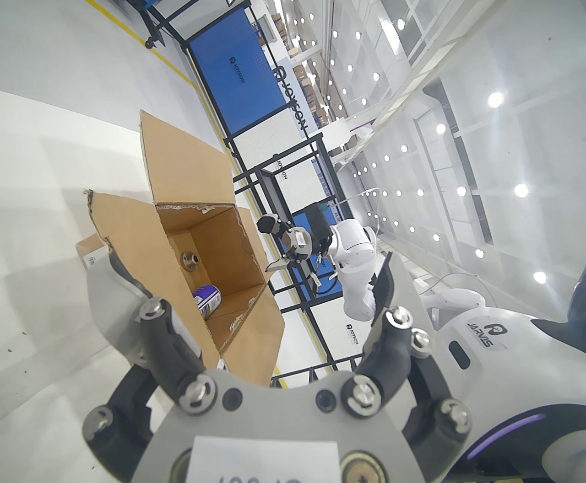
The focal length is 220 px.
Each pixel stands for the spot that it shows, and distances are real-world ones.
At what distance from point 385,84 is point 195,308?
588.8 centimetres

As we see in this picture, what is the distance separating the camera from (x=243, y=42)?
2.878 m

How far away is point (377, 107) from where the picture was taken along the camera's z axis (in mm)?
4673

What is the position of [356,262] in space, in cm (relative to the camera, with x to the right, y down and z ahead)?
(18.8, 4.1, 53.5)

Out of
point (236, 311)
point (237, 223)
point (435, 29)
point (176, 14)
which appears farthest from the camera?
point (435, 29)

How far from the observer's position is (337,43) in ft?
15.265

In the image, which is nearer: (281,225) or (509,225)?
(281,225)

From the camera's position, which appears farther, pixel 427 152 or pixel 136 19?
pixel 427 152

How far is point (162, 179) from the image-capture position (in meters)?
0.306

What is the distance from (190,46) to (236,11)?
804mm

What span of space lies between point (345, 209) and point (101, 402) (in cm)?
108.2

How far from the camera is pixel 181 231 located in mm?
577

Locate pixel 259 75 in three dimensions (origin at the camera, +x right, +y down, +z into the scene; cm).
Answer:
(-28.2, -235.5, 294.4)

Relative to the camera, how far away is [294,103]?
299.2 centimetres

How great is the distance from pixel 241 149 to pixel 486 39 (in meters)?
4.344

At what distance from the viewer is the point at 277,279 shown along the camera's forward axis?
10.617 feet

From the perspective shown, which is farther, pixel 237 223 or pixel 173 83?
pixel 173 83

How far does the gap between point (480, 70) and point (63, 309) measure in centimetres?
569.7

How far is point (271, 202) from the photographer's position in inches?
44.41

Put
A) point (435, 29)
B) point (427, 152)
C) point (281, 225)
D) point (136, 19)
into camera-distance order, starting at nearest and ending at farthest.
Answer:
point (281, 225) → point (136, 19) → point (435, 29) → point (427, 152)

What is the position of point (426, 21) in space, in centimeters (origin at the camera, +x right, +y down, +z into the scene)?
(242.5, -371.2, 325.6)

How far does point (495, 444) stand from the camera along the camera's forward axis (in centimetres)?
29.5

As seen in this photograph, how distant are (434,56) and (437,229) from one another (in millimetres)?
3585
